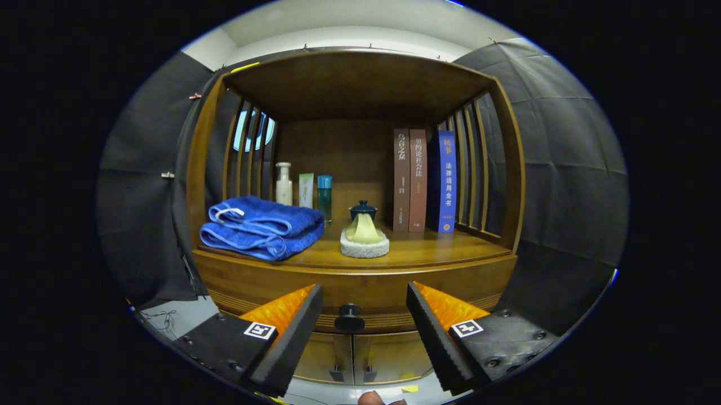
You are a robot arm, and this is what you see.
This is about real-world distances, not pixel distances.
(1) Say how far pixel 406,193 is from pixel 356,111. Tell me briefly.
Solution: Somewhere around 0.310 meters.
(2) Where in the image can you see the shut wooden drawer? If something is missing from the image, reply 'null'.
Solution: 360,289
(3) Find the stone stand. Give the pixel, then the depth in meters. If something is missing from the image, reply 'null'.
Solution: 364,249, 0.240 meters
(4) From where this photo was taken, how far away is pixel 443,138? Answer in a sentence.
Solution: Pixel 443,138 sits about 0.361 meters away.
